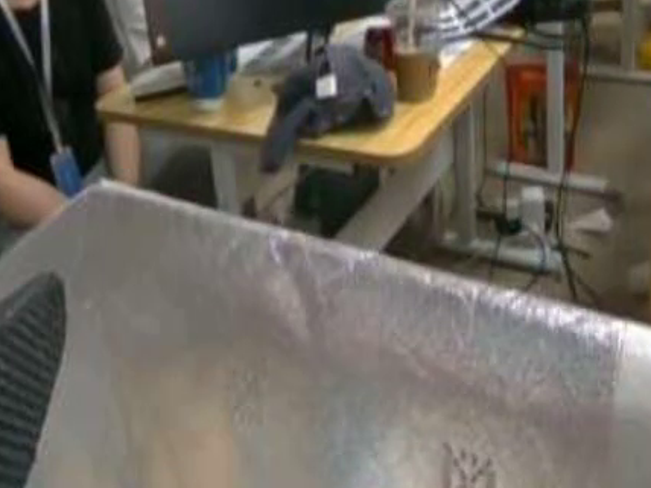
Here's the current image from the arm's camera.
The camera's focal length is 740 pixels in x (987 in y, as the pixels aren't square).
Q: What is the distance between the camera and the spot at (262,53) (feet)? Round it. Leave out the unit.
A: 5
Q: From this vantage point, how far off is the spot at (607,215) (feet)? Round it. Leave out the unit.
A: 8
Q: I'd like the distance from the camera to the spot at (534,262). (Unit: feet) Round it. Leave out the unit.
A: 8
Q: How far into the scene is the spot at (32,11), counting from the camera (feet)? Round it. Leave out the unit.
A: 5
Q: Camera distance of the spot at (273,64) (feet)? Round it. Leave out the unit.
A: 5
